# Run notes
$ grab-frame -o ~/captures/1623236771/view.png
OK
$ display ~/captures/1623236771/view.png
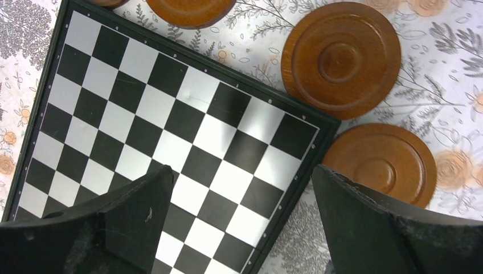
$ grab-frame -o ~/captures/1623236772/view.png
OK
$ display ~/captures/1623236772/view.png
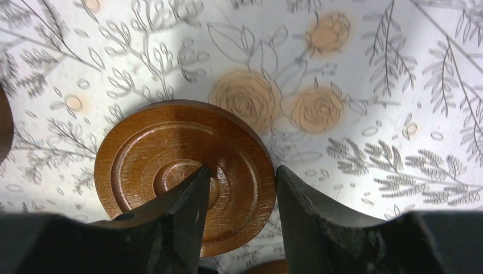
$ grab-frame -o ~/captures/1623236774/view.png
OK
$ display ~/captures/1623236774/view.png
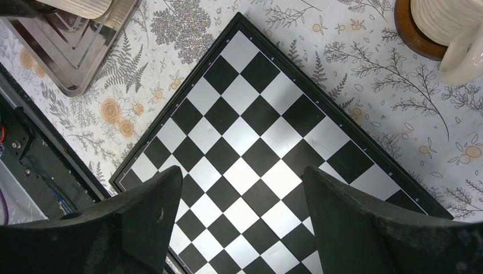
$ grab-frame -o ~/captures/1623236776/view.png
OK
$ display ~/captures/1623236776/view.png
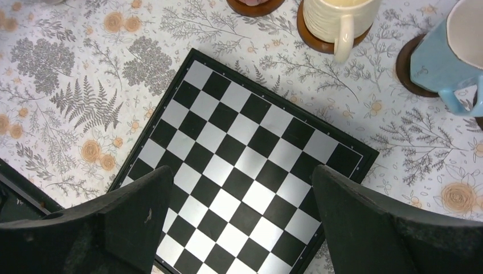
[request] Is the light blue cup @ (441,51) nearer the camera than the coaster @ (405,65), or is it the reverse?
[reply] The light blue cup.
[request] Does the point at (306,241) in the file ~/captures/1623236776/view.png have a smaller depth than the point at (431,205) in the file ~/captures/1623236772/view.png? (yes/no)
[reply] No.
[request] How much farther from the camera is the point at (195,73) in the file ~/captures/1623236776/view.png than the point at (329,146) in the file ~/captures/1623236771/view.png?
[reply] 15 centimeters.
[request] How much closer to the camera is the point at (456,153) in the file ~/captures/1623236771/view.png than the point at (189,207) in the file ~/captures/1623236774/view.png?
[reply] 11 centimeters.
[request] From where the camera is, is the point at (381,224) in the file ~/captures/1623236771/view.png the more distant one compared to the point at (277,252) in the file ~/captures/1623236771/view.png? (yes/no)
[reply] No.
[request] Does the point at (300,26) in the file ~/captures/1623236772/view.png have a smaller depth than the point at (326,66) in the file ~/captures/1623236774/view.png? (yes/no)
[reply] Yes.
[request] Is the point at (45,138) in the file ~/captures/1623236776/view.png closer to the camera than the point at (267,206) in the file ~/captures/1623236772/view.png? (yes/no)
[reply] No.
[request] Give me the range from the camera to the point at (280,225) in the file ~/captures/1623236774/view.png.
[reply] 30 centimeters.
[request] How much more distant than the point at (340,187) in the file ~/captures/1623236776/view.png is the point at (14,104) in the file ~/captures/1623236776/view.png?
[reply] 37 centimeters.
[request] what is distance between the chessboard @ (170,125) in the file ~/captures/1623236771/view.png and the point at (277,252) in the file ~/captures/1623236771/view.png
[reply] 19 centimeters.
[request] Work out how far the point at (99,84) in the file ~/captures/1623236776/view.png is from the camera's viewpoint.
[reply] 44 centimeters.
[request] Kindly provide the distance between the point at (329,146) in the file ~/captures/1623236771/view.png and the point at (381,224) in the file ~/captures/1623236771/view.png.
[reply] 17 centimeters.
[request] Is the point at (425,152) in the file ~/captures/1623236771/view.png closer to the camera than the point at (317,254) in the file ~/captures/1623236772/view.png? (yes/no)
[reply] No.
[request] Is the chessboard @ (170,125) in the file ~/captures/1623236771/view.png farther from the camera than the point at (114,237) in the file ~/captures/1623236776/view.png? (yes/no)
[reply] Yes.
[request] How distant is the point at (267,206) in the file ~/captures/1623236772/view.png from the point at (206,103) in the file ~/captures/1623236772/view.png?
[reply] 7 centimeters.
